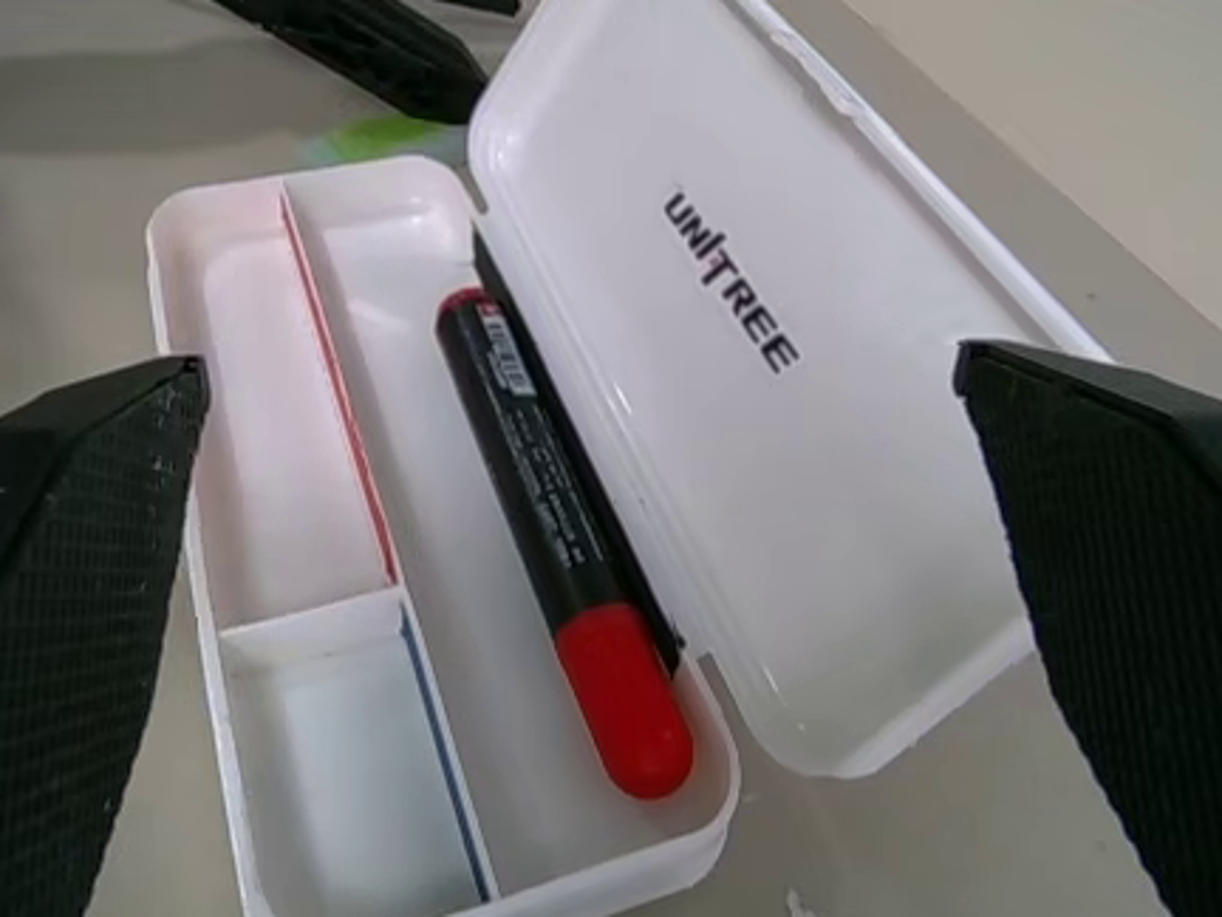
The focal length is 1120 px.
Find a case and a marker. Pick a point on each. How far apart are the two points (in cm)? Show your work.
Case: pixel (462, 556), depth ~ 23.2 cm
Marker: pixel (555, 539), depth ~ 21.7 cm
Gap in the image plane ~ 2.0 cm
Depth gap = 23.2 - 21.7 = 1.5 cm
Total distance = sqrt(gap in the image plane**2 + depth gap**2) = sqrt(2.0**2 + 1.5**2) = 2.5 cm
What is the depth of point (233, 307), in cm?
28.3
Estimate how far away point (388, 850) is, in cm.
18.8
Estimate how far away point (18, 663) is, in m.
0.06
